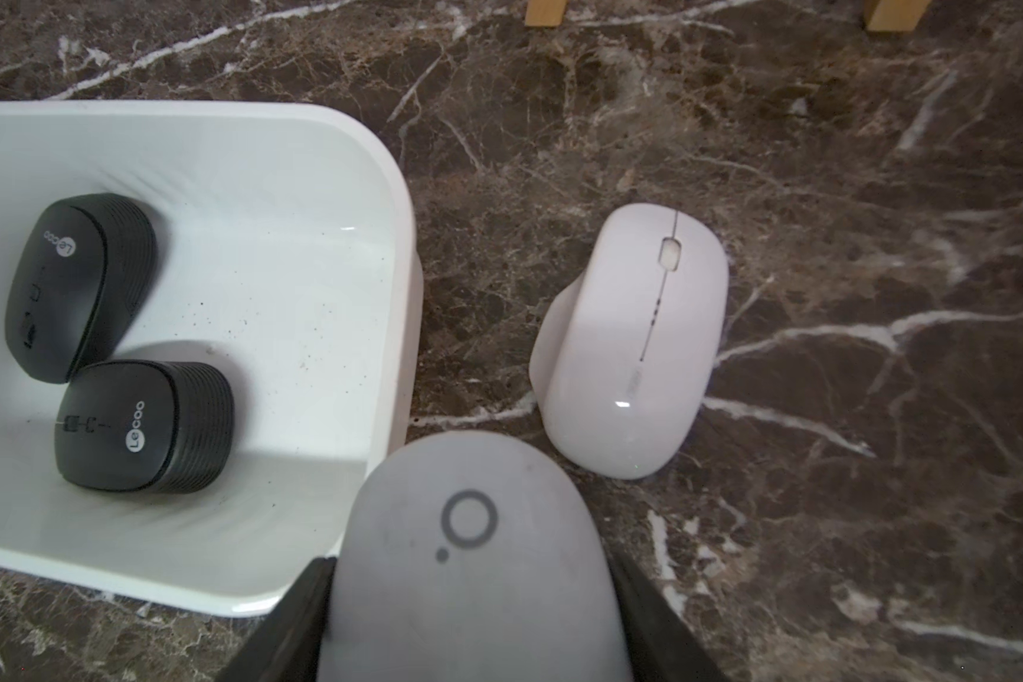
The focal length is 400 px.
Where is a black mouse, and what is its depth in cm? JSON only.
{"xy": [85, 269], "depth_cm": 19.7}
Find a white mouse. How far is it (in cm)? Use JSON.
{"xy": [628, 338], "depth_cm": 15.2}
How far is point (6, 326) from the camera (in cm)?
20.9
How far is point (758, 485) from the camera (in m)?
0.169
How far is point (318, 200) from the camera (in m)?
0.194
